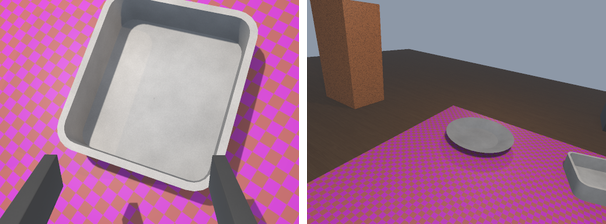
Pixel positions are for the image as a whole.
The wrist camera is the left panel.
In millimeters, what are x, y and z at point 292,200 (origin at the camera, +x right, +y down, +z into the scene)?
(105, 65, 196)

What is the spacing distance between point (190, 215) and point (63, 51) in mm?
185

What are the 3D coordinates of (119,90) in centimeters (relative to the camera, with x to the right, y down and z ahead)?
(-2.6, -1.9, 23.3)

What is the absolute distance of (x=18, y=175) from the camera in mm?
234

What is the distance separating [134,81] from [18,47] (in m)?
0.125

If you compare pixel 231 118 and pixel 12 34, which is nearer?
pixel 231 118

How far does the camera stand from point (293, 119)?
0.208 m

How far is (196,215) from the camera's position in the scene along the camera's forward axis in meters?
0.204

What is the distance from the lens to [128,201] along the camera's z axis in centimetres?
21.4

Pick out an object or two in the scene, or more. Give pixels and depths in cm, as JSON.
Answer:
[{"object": "tray", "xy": [160, 88], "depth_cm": 22.8}]

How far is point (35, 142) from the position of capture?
0.782 feet

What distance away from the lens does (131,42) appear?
9.52 inches

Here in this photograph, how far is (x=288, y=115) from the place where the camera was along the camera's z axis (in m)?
0.210

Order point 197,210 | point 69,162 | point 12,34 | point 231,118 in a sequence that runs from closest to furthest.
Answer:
1. point 231,118
2. point 197,210
3. point 69,162
4. point 12,34

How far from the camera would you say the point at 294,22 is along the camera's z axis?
22.5 cm

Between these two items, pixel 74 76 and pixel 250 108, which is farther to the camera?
pixel 74 76

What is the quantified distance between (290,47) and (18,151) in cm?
25.0

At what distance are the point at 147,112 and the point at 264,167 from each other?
0.102 meters
